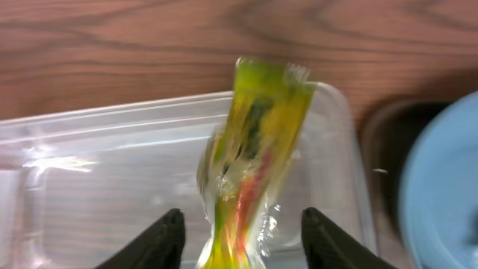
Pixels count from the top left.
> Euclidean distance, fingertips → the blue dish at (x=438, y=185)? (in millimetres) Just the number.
216
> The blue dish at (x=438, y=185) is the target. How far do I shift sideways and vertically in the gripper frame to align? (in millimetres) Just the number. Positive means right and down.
[179, 64]
